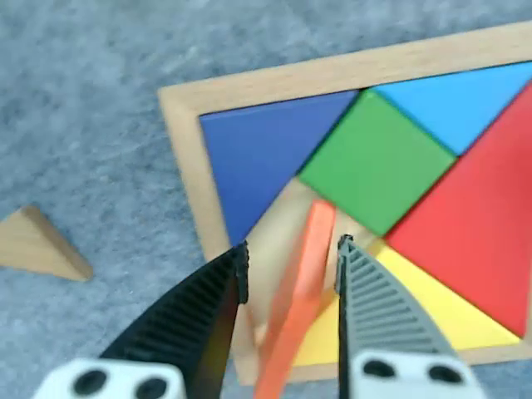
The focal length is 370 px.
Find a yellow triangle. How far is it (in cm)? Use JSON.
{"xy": [468, 328], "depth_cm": 13.9}
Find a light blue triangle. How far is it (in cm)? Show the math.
Location: (455, 105)
Edges: (453, 74), (465, 149)
Size in pixels = sqrt((465 - 453)**2 + (149 - 74)**2) = 76 px
Actual size ~ 2.3 cm
Distance from the camera = focal length * actual size / size in pixels = 370 * 2.3 / 76 = 11.2 cm
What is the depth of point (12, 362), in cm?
16.4
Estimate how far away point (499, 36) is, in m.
0.10
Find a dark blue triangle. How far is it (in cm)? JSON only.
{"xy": [259, 145], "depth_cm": 11.7}
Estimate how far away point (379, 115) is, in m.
0.11
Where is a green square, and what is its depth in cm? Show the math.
Location: (377, 162)
Edges: (343, 210), (411, 122)
Size in pixels = sqrt((411 - 343)**2 + (210 - 122)**2) = 111 px
Actual size ~ 3.4 cm
Distance from the camera = focal length * actual size / size in pixels = 370 * 3.4 / 111 = 11.3 cm
